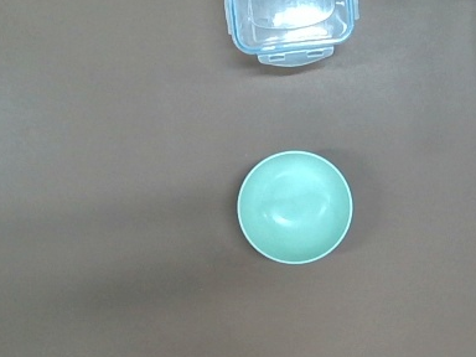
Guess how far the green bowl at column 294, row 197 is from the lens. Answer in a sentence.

The green bowl at column 294, row 197 appears at a camera distance of 599 millimeters.

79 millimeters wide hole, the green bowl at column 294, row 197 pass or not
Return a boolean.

false

